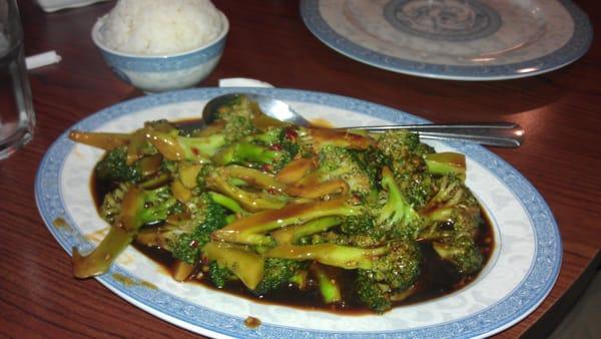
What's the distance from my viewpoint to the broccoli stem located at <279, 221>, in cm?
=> 62.8 cm
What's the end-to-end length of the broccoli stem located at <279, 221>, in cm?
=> 9.2 cm
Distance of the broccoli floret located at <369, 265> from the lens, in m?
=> 0.612 m
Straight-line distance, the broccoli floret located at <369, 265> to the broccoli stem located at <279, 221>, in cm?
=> 6.3 cm
